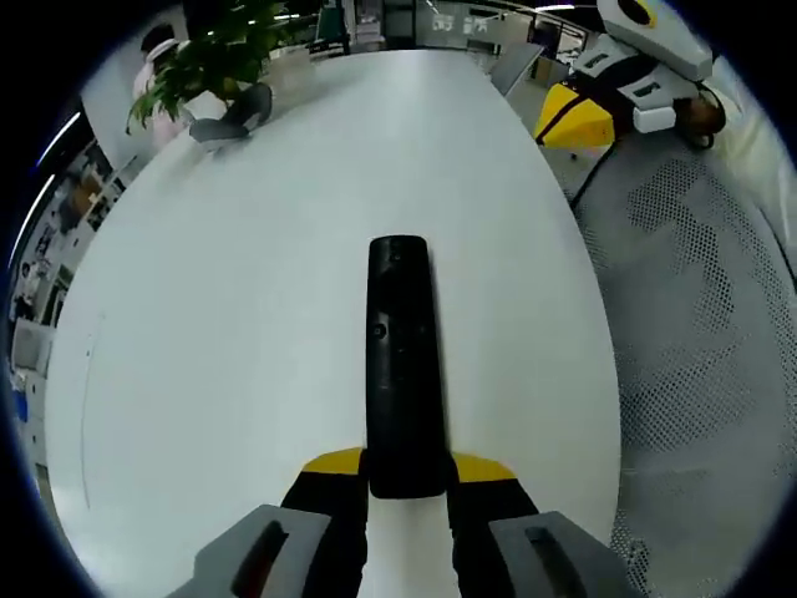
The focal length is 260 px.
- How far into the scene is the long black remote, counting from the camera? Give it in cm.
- About 11.4 cm
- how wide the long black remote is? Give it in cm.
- About 3.8 cm
